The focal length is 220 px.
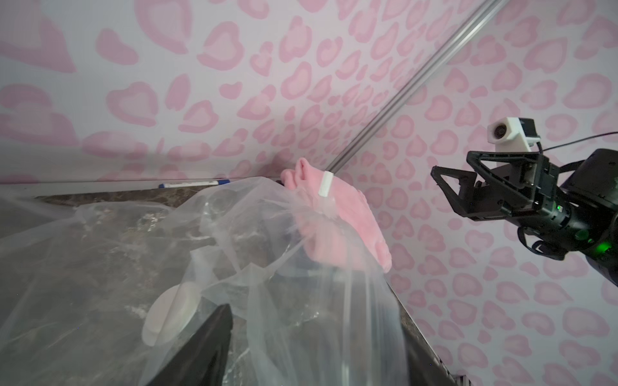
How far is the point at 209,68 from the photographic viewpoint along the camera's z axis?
29.6 cm

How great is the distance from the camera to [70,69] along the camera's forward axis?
0.714 feet

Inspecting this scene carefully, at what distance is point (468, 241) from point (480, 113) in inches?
13.46

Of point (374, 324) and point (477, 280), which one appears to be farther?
point (477, 280)

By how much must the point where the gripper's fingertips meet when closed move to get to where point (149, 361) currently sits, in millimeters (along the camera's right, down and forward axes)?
(-168, 124, 142)

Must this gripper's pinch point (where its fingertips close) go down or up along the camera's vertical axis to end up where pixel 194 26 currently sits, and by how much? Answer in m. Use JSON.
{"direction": "up", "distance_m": 0.231}

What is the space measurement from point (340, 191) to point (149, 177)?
37.9cm

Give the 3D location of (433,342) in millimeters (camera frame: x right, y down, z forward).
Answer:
(433, 463, 709)

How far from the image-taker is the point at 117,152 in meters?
0.311

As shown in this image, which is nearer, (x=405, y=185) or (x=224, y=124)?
(x=224, y=124)

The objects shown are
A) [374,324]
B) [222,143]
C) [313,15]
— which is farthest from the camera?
[222,143]

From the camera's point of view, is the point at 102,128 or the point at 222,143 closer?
the point at 102,128

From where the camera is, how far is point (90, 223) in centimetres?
28.0

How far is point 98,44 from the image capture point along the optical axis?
216mm

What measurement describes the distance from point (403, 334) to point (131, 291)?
0.317 meters

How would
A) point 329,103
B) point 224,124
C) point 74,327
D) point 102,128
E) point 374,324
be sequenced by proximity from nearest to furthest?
point 374,324 < point 74,327 < point 102,128 < point 224,124 < point 329,103

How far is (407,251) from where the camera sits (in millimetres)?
732

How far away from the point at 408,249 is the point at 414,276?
0.288ft

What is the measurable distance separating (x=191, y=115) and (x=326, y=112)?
0.313m

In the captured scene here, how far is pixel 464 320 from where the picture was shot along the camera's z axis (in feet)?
2.156

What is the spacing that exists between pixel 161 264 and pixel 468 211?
1.489 feet

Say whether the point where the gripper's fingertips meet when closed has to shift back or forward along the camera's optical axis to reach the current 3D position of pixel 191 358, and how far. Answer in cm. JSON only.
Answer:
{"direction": "back", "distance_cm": 3.0}

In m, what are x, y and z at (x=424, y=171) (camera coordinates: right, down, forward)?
(0.388, -0.061, 0.685)

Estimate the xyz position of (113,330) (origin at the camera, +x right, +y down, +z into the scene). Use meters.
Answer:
(-0.205, 0.141, 0.235)

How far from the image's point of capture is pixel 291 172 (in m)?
0.480

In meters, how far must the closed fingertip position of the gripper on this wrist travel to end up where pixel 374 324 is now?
0.033

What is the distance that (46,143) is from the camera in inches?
9.94
